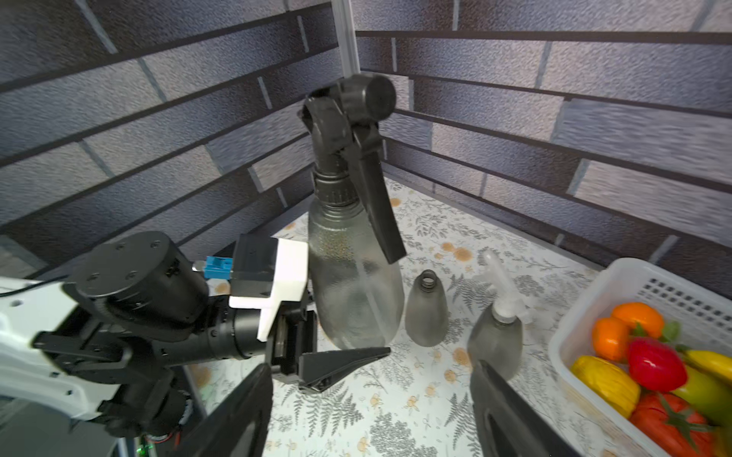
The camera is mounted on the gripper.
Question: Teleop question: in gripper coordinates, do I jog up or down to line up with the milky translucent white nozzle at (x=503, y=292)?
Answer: Down

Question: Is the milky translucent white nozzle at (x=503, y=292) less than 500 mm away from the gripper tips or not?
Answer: Yes

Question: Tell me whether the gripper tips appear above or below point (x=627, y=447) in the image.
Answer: Above

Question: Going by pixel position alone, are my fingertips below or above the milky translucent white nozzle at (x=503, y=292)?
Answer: Below

